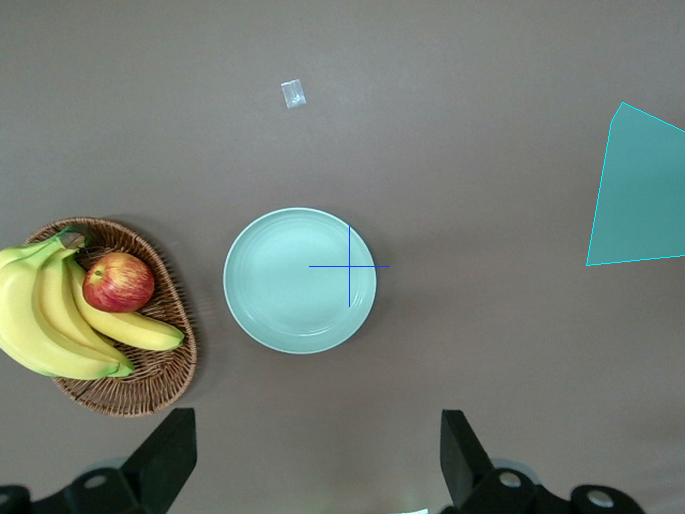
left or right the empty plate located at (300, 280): left
